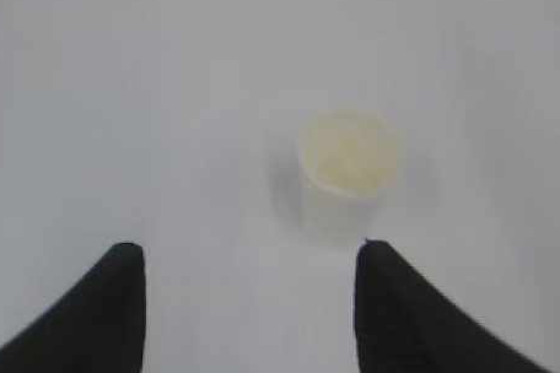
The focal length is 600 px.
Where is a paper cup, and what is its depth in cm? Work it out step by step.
Position in the image: (355, 185)
Opposite edges: (347, 109), (355, 239)
Size in pixels = √((355 - 347)² + (239 - 109)²) = 130 px
Physical size ≈ 9.4 cm
Depth = focal length · physical size / size in pixels = 600 · 9.4 / 130 = 43.4 cm
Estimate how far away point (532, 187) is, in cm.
48.1
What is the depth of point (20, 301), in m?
0.41
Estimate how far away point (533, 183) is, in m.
0.48
